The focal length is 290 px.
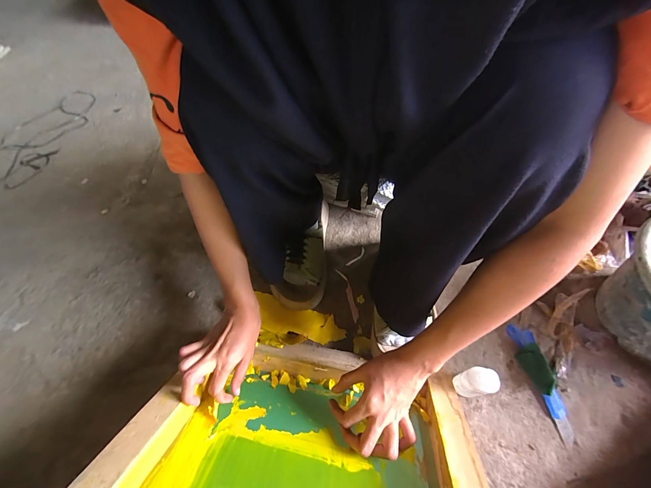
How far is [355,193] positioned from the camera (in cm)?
45.2

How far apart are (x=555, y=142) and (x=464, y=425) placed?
328 mm

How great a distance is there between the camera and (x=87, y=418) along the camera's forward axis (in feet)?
1.555

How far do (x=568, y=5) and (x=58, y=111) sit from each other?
1.329 metres

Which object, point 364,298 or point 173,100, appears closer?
point 173,100

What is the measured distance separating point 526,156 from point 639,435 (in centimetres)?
49.9

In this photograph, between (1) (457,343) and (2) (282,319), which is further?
(2) (282,319)

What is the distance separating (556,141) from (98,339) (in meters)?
0.683

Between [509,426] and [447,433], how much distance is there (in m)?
0.156

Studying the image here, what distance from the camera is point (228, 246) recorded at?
37.1 cm

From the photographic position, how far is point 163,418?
323 mm

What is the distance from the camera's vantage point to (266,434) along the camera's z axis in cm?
35.2

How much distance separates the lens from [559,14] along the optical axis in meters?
0.145

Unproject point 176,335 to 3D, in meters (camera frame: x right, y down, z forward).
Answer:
(-0.269, 0.165, 0.520)

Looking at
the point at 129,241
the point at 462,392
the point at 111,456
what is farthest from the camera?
the point at 129,241

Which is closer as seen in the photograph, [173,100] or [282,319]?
[173,100]

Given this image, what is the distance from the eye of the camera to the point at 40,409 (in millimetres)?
474

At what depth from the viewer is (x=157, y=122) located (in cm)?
27.2

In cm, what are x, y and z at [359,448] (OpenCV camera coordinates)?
(3.9, 23.3, 32.9)

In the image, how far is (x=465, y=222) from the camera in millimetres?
230

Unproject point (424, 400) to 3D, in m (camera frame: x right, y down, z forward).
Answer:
(0.138, 0.219, 0.403)

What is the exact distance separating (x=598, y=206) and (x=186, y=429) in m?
0.470

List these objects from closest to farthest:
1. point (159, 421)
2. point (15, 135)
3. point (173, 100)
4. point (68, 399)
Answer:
point (173, 100)
point (159, 421)
point (68, 399)
point (15, 135)
